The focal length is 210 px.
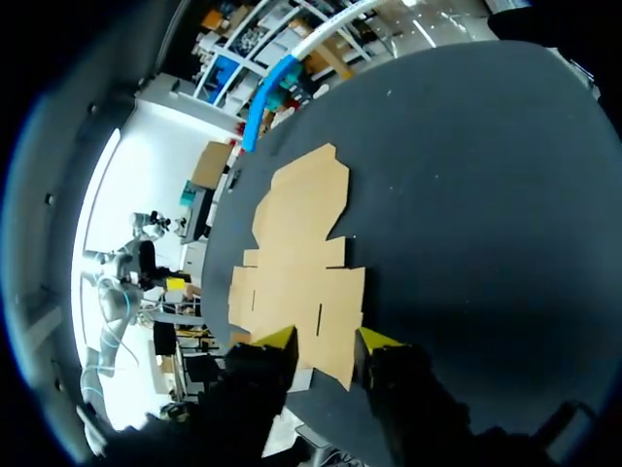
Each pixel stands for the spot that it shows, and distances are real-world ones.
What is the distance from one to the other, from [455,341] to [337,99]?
475 millimetres

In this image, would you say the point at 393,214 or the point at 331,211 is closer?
the point at 393,214

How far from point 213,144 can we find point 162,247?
2122mm

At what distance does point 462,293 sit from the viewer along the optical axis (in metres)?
0.153

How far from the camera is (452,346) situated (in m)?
0.145

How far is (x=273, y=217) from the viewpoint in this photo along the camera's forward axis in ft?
1.319

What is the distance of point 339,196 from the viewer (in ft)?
0.934

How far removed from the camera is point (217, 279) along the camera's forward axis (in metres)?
0.596

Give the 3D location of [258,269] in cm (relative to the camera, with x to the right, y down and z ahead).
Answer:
(-14.0, 3.9, 40.5)

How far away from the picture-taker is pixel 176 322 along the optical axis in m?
1.451

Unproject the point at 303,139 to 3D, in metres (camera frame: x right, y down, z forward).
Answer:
(-0.049, -0.246, 0.406)

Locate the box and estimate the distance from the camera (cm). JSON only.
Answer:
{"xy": [296, 263], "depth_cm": 32.0}

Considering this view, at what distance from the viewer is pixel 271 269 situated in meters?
0.367

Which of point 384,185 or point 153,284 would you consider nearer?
point 384,185

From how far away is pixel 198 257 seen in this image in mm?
2460

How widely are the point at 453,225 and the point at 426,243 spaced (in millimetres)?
35

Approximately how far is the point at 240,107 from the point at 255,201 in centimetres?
315.1

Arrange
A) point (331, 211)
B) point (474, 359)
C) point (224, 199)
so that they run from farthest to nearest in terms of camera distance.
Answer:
1. point (224, 199)
2. point (331, 211)
3. point (474, 359)
